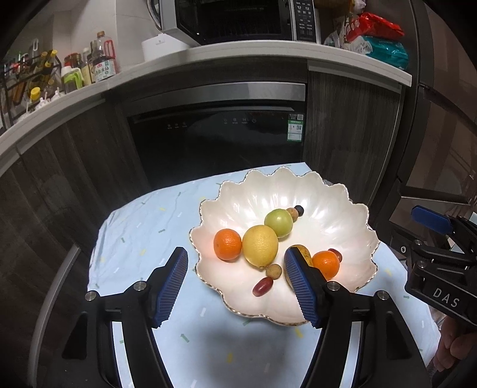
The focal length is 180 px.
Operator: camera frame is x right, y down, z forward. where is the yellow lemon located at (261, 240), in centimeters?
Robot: (3.4, 5.1, 24.5)
